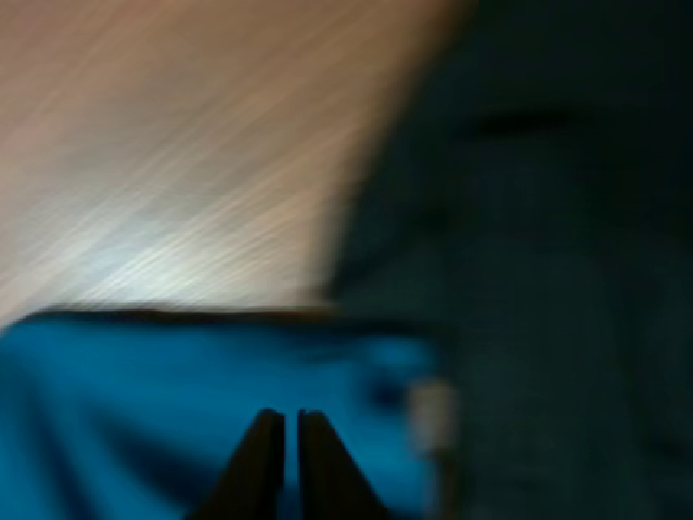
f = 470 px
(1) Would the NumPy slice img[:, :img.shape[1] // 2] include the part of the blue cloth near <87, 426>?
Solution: Yes.
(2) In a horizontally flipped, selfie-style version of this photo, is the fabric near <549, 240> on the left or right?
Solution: Left.
